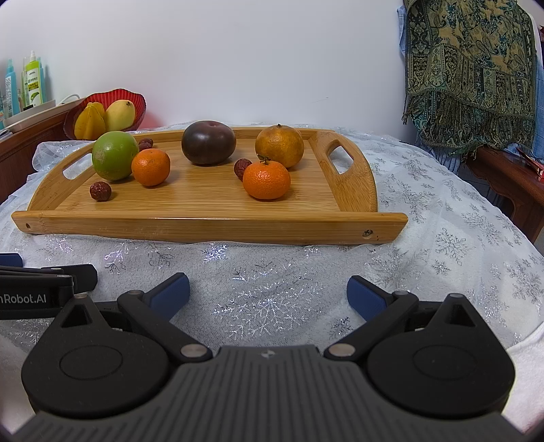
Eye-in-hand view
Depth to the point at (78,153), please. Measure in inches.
Looks like 10.8 in.
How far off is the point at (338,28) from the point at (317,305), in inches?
Just about 27.2 in.
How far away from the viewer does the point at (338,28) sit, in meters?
The camera is 0.523 m from the point at (338,28).
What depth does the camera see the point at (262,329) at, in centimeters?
About 13.3 cm.
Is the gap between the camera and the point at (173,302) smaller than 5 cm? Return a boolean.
False
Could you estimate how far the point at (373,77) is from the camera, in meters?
Approximately 0.595 m.
